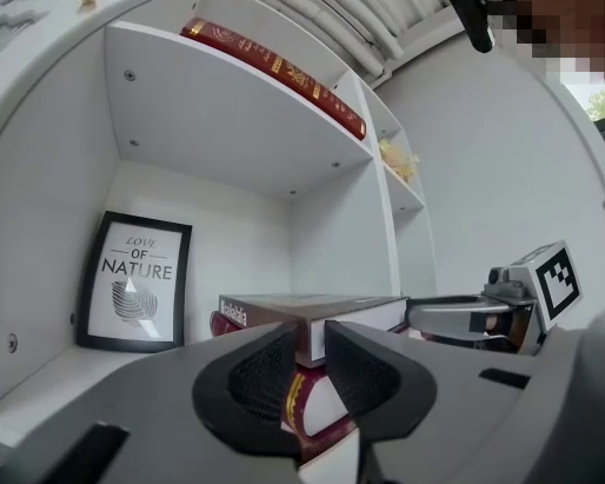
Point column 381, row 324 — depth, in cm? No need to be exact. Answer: The range from the camera to point column 381, row 324 is 15 centimetres.
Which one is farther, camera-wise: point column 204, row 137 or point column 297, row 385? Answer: Comparing point column 204, row 137 with point column 297, row 385, the object at greater depth is point column 204, row 137.
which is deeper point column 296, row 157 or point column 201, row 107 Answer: Of point column 296, row 157 and point column 201, row 107, the camera is farther from point column 296, row 157.
